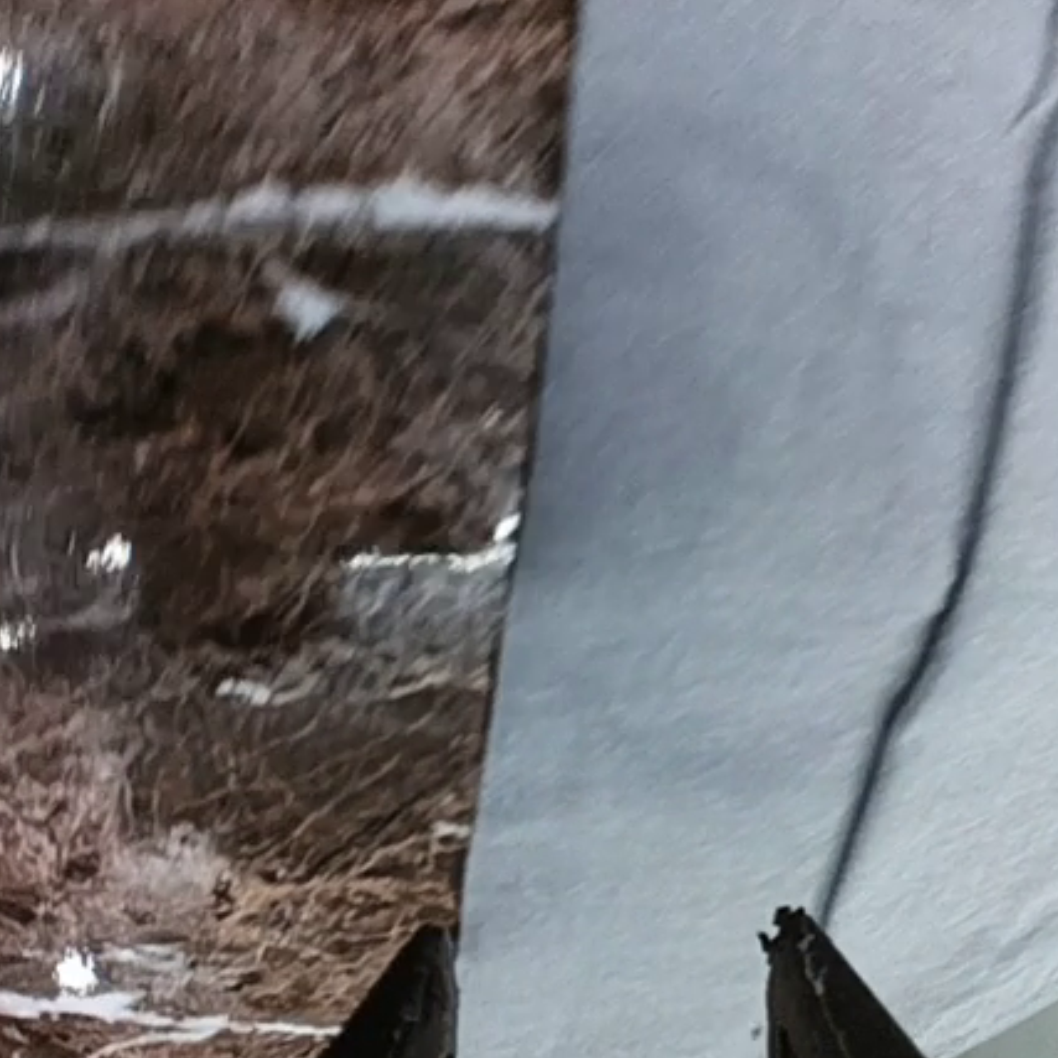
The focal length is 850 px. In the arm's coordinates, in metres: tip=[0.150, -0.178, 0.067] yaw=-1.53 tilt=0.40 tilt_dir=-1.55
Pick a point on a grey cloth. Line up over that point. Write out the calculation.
Grey cloth: at (823, 102)
Going straight down, the gripper lands at: (476, 697)
Offset right in the picture ≈ 0.064 m
Offset up in the picture ≈ 0.095 m
Picture right, in the arm's axes = (cos(yaw), sin(yaw)) = (cos(-1.53), sin(-1.53)) = (0.041, -0.999)
Picture up, in the arm's axes = (-sin(yaw), cos(yaw)) = (0.999, 0.041)
Move = offset right * picture right + offset up * picture up = 0.064 * (0.041, -0.999) + 0.095 * (0.999, 0.041) = (0.098, -0.060) m
Goal = tip + move = (0.150, -0.178) + (0.098, -0.060) = (0.248, -0.238) m
Distance to move = sqrt(0.098^2 + (-0.060)^2) = 0.115 m
Lined up to begin with (within 0.02 m)? 0.115 >= 0.02, so no
